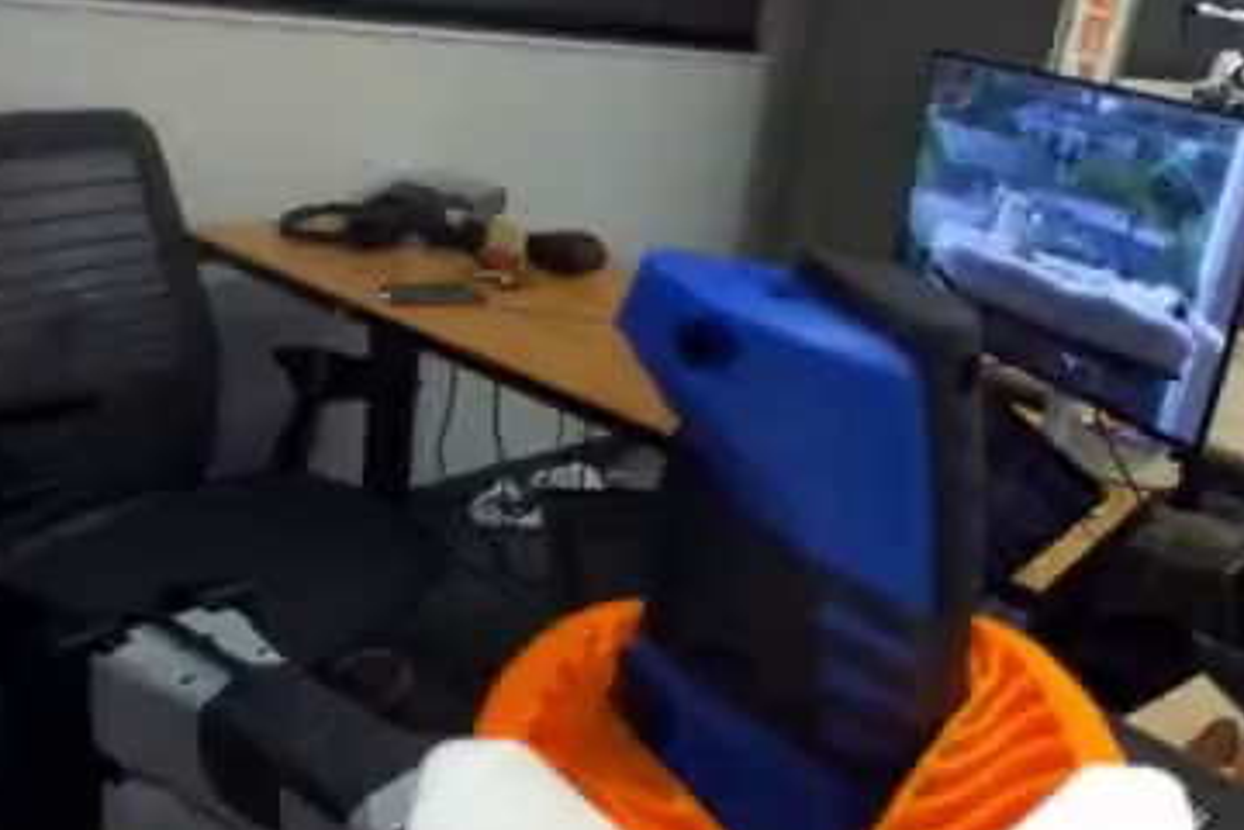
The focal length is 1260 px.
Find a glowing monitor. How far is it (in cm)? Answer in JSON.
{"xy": [1097, 229], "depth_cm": 139.3}
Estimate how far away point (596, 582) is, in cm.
100.8
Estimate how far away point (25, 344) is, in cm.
164.1
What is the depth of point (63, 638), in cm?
51.1
